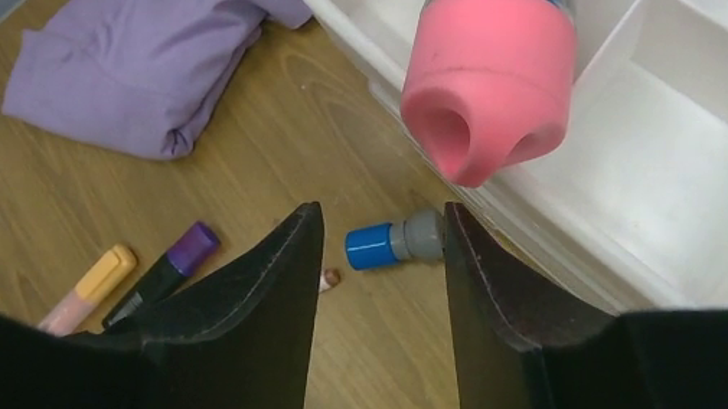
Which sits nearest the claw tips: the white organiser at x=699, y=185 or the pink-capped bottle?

the pink-capped bottle

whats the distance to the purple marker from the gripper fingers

0.306 m

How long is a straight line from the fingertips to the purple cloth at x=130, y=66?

0.371 m

